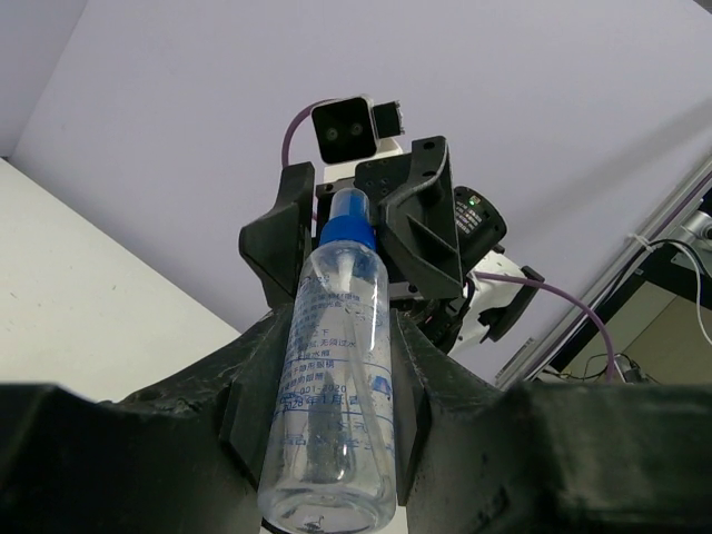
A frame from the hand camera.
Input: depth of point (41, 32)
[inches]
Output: 28.3 inches.
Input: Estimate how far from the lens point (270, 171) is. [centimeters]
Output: 77.8 centimeters.
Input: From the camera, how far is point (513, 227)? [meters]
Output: 0.746 meters.
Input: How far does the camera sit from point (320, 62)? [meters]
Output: 0.732 meters.
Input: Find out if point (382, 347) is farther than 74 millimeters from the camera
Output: Yep.
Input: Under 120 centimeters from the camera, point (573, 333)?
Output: Yep.
